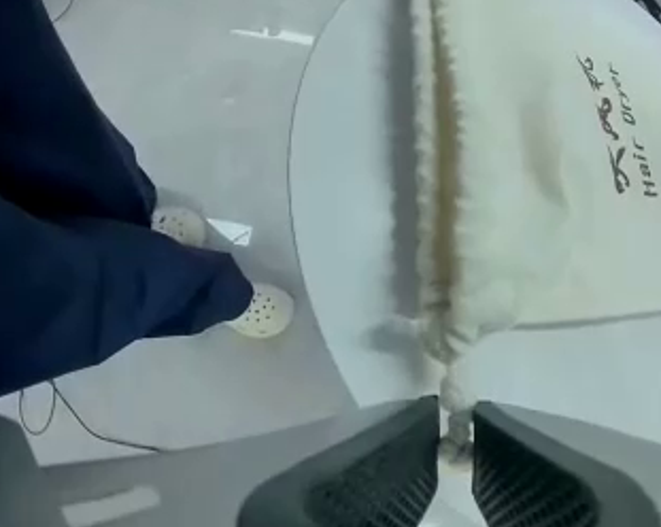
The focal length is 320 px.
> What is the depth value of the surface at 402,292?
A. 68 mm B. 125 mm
B
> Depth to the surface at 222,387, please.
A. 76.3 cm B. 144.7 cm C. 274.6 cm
A
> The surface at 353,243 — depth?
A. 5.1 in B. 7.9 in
A
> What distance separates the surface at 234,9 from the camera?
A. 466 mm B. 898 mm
B
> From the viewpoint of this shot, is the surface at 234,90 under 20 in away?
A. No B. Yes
A
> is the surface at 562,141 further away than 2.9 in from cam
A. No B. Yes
B
